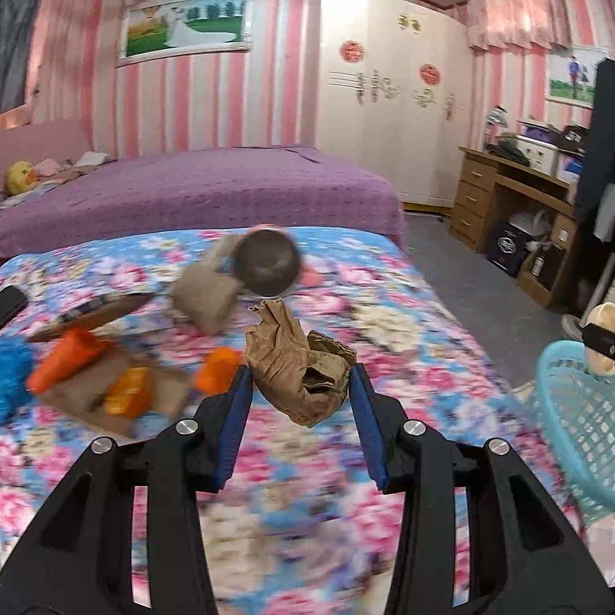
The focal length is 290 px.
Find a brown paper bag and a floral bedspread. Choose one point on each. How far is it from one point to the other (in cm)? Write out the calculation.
Brown paper bag: pixel (300, 374), depth ≈ 11.1 cm
Floral bedspread: pixel (300, 534), depth ≈ 12.6 cm
Offset in the image plane ≈ 10.3 cm
Depth offset = 12.6 − 11.1 = 1.5 cm
Distance = √(offset in the image plane² + depth offset²) = √(10.3² + 1.5²) = 10.4 cm
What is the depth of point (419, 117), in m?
2.051
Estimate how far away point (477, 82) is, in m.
1.839
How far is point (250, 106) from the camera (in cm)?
230.8
